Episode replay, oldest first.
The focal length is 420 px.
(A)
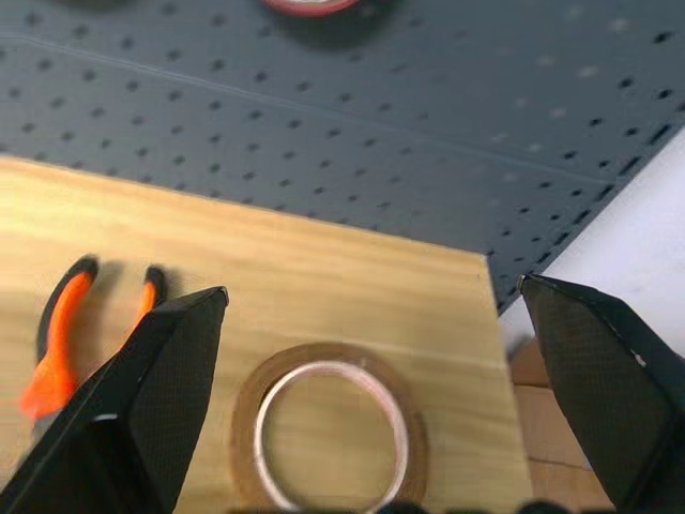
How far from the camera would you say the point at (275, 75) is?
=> Around 9.2 in.
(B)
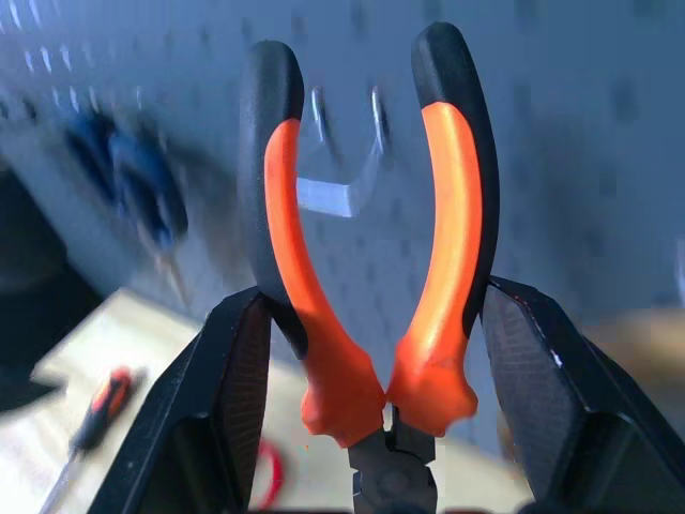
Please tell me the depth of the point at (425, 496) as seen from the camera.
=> Around 3.8 in.
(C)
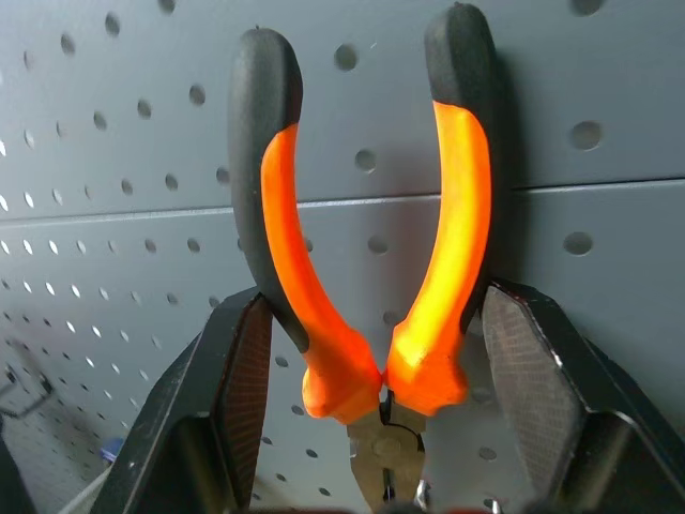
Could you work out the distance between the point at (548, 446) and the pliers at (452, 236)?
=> Around 1.6 in.
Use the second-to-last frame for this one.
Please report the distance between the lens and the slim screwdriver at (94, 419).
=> Around 16.4 in.
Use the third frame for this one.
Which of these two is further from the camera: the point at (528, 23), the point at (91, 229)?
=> The point at (91, 229).
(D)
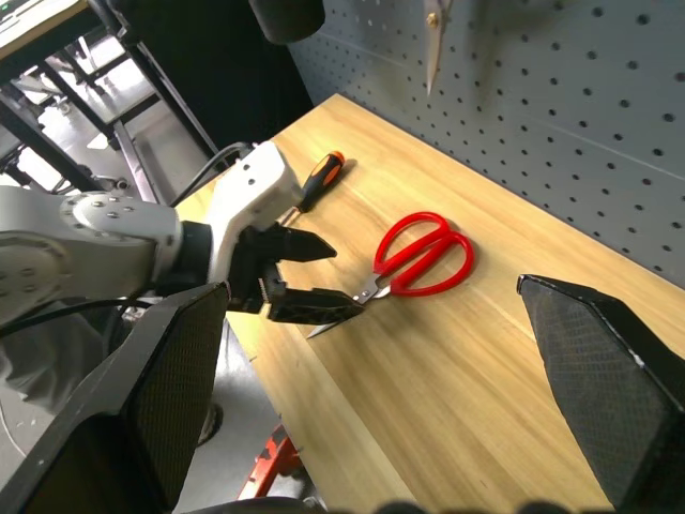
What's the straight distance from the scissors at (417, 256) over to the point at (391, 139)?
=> Around 7.2 in.
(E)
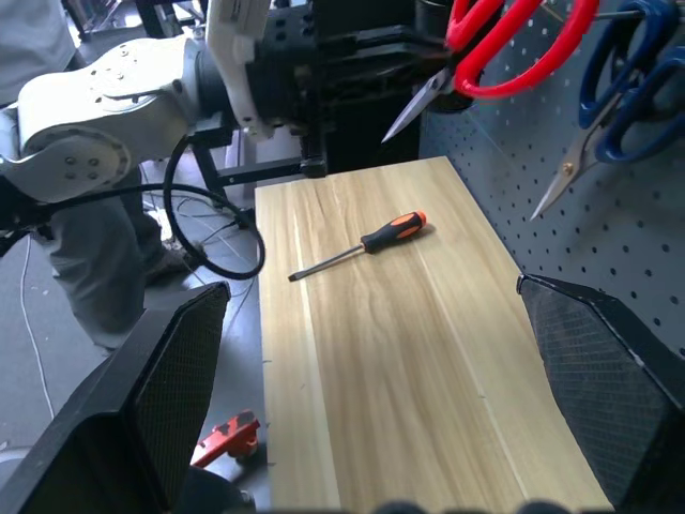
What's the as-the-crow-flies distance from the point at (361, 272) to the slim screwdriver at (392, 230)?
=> Around 2.5 in.
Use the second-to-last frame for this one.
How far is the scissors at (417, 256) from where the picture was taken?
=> Around 15.4 in.
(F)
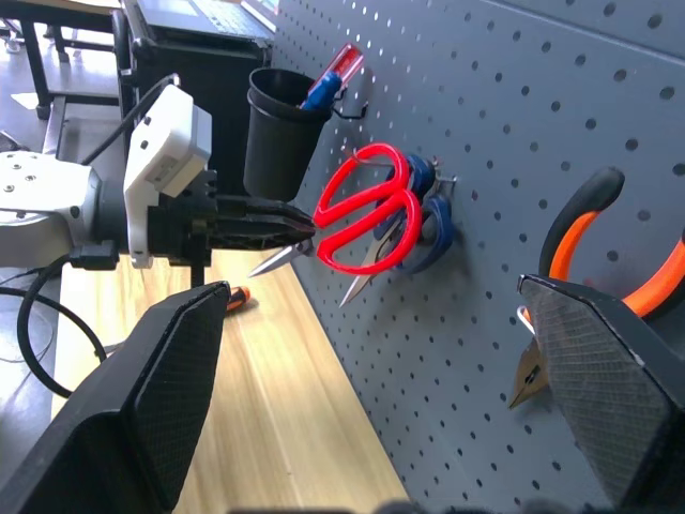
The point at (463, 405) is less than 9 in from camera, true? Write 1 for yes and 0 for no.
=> 0
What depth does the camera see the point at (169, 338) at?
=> Around 2.9 in.
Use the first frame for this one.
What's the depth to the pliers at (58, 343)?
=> Around 8.6 in.
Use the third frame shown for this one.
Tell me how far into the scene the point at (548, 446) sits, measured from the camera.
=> Around 2.7 in.
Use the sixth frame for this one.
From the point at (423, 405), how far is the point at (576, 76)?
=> Around 10.5 in.
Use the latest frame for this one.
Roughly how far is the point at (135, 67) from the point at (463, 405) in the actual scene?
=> Around 27.1 in.
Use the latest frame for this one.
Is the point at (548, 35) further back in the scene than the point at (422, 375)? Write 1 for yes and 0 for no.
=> 0
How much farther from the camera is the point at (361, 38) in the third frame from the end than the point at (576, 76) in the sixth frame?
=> 9.6 in.
